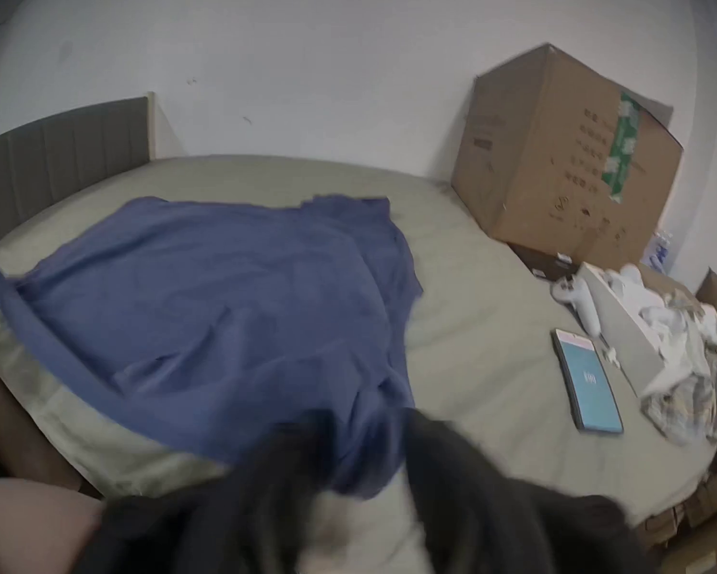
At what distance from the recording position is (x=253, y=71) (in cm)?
89.4

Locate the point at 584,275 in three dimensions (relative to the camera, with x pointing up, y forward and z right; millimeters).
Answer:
(26, 400, 426)

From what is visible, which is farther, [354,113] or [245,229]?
[354,113]

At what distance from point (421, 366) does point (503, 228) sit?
0.493 m

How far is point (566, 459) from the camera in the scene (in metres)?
0.163

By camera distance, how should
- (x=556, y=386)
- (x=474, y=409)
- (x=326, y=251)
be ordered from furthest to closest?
(x=326, y=251) → (x=556, y=386) → (x=474, y=409)

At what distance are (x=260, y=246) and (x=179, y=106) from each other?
129.4 cm

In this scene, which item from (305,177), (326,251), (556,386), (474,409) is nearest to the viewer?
(474,409)

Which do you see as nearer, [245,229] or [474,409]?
[474,409]

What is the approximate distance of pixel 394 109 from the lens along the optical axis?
96.1 centimetres

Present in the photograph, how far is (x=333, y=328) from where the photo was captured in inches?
9.81

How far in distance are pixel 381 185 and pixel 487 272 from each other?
0.483 m

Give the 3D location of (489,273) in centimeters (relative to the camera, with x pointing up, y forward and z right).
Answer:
(2.5, 42.8, 22.1)

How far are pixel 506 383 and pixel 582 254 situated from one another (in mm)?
587

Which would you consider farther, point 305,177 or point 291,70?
point 291,70

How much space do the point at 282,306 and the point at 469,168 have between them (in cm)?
85.3

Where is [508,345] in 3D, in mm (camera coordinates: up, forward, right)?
(-67, 282, 175)

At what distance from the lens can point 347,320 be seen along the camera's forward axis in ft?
0.849

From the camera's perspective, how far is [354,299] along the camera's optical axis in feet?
0.922

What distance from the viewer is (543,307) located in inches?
14.55

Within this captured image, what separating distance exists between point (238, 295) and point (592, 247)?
0.806m

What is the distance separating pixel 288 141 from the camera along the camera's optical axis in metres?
1.070

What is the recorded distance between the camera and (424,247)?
0.457 metres
